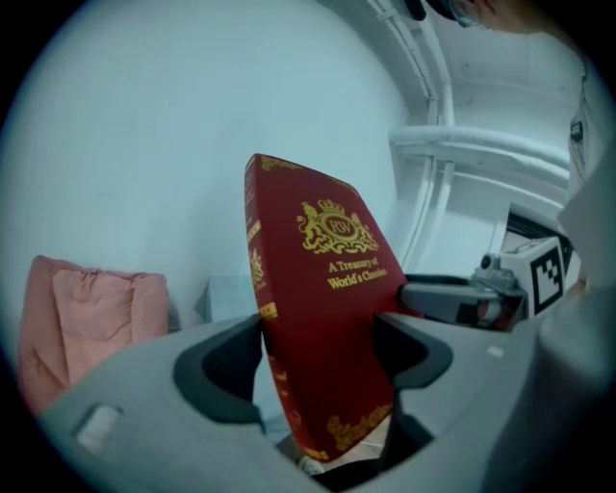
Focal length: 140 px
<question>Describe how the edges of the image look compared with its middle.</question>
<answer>The corners are black and the view is curved, as if through a fisheye lens.</answer>
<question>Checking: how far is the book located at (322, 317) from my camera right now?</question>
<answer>3 inches</answer>
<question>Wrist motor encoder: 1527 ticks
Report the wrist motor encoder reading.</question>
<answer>The wrist motor encoder reads 1527 ticks.</answer>
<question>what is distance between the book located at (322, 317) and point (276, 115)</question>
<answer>31 inches</answer>
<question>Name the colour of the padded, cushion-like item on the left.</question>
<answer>Pink</answer>
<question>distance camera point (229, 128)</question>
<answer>17 inches</answer>
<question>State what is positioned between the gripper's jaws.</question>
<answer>A hardcover book is between the gripper's dark jaws.</answer>
